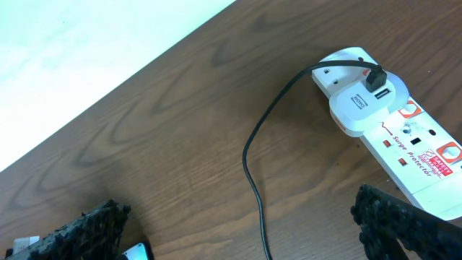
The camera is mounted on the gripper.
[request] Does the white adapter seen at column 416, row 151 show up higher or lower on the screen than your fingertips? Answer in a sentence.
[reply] In the picture, the white adapter seen at column 416, row 151 appears higher than the fingertips.
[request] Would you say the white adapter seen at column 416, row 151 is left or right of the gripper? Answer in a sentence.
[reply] The lateral correction needed for the white adapter seen at column 416, row 151 is to the right.
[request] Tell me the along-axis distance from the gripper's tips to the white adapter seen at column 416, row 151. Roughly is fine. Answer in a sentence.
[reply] Looking down the gripper's axis, the fingertips are behind the white adapter seen at column 416, row 151 by 13cm.
